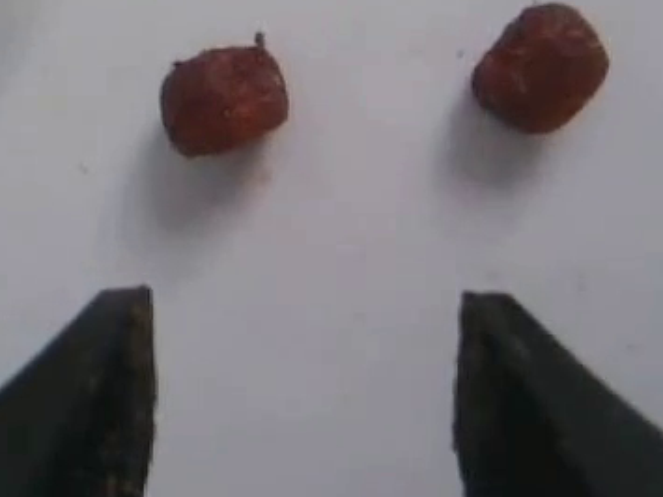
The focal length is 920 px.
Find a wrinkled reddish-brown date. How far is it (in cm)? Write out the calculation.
Pixel: (544, 66)
Endpoints: (497, 114), (588, 23)
Span in the image = √((588 - 497)² + (114 - 23)²) = 129 px
Physical span ≈ 2.4 cm
Depth = focal length × physical span / span in the image = 920 × 2.4 / 129 = 17.1 cm
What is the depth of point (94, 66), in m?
0.20
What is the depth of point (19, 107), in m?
0.20
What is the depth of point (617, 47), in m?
0.19
